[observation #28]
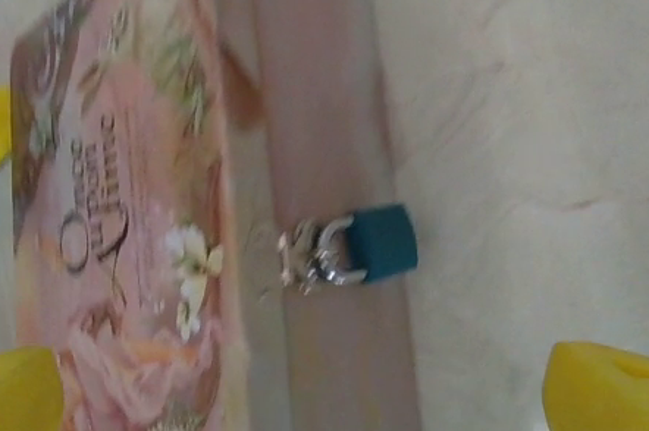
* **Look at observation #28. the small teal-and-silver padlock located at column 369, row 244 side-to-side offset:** 25 mm to the right
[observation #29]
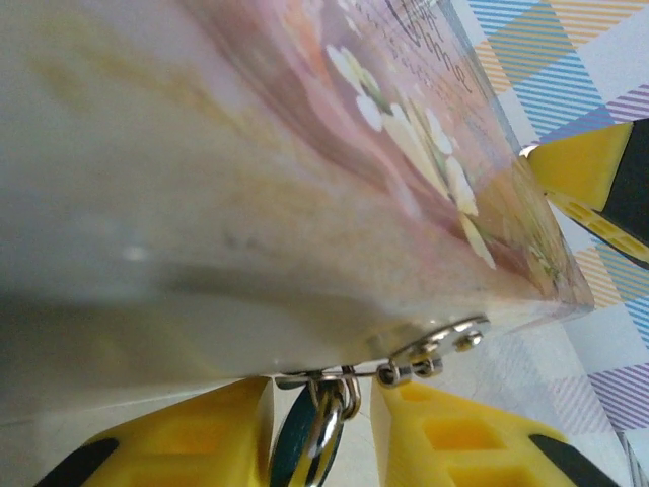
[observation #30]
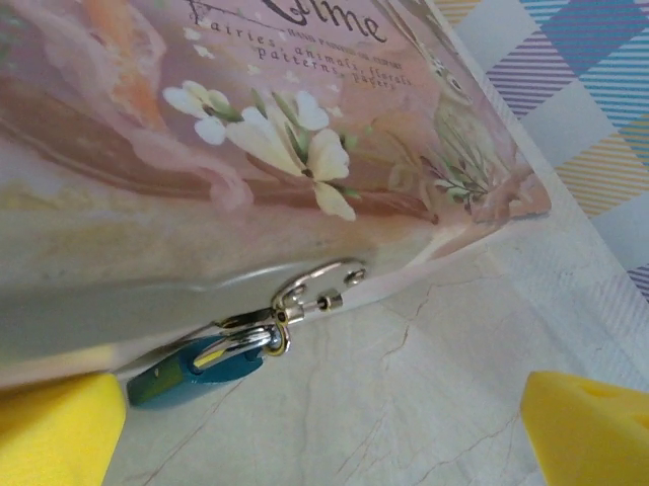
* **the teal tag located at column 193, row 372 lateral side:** Left
